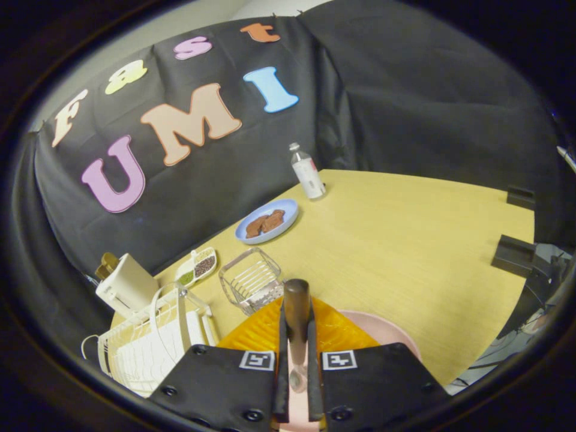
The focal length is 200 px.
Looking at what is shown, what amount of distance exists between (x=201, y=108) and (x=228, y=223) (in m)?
0.622

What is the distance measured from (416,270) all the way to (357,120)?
1.033 m

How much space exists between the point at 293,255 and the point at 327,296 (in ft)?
0.512

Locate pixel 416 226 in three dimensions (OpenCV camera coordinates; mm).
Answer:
(237, 20, 309)

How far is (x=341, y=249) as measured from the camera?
352 mm

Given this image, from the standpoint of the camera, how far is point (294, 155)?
0.552m

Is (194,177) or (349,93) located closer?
(194,177)

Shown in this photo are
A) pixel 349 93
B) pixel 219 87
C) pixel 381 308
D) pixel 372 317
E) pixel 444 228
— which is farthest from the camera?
pixel 349 93

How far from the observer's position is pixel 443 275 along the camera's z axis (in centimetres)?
18.8

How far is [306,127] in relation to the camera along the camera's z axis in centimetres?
84.3

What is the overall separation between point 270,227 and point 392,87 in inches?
37.04

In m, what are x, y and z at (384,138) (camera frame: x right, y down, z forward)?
(0.511, -0.489, 0.888)

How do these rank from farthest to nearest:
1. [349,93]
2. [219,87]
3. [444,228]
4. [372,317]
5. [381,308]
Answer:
[349,93], [219,87], [444,228], [381,308], [372,317]

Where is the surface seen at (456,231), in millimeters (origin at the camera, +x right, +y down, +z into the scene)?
(281, 26, 239)

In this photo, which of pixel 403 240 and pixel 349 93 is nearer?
pixel 403 240

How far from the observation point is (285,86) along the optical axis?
77.4 centimetres

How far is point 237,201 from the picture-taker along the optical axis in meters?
0.852

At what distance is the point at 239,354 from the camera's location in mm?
61

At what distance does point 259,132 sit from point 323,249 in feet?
2.281

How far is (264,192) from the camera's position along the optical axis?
0.875 metres

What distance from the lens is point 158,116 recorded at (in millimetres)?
601

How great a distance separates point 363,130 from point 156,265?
134.9cm

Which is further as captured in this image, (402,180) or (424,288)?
(402,180)
